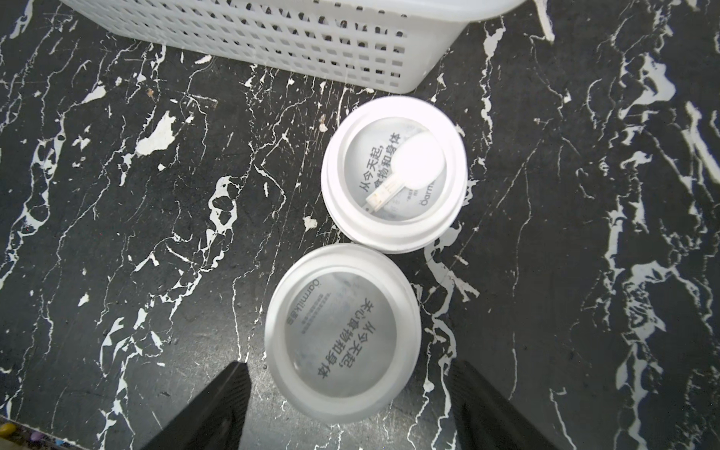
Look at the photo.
Camera-to-small white spoon seen at [414, 162] range?
12.8 centimetres
Checking: how far is point [248, 265] from my camera right now?
18.9 centimetres
For this image, determine the depth of point [158, 286].
18.7 centimetres
Estimate depth: point [641, 277].
18.5 centimetres
I want to know how far point [648, 153] is from the camera.
20.0 centimetres
Is point [141, 202] more distant from the camera than 14 centimetres? (yes/no)
yes
